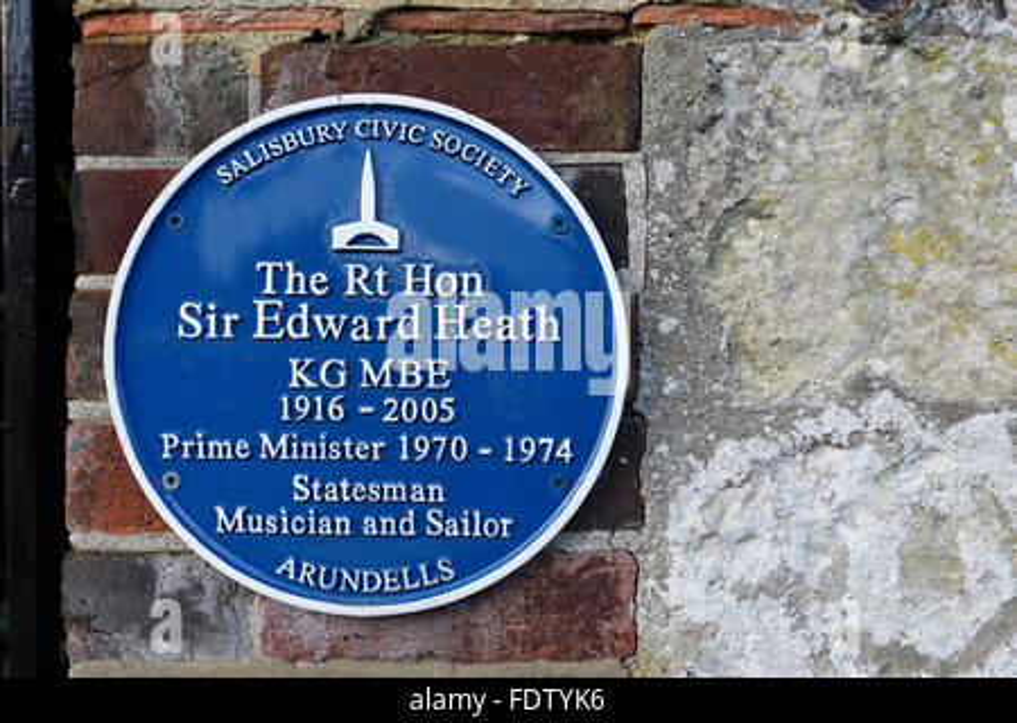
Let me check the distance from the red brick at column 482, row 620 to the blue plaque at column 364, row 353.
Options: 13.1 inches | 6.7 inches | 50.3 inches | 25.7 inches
6.7 inches
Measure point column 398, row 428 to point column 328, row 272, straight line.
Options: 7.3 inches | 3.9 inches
3.9 inches
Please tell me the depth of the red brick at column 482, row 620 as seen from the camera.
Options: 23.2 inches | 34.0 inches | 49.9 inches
34.0 inches
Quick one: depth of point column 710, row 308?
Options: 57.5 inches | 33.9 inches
33.9 inches
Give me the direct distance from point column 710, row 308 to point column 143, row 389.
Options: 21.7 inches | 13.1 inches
13.1 inches
